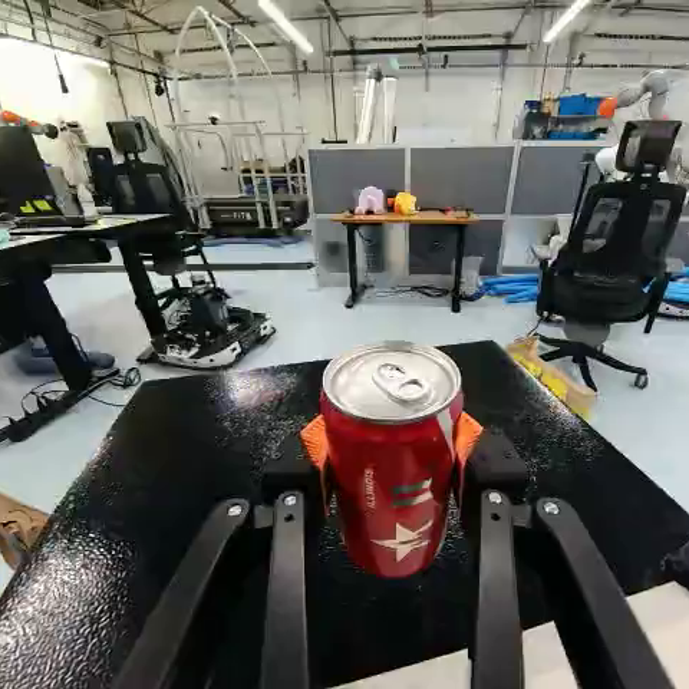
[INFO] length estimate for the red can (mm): 115
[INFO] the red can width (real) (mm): 51
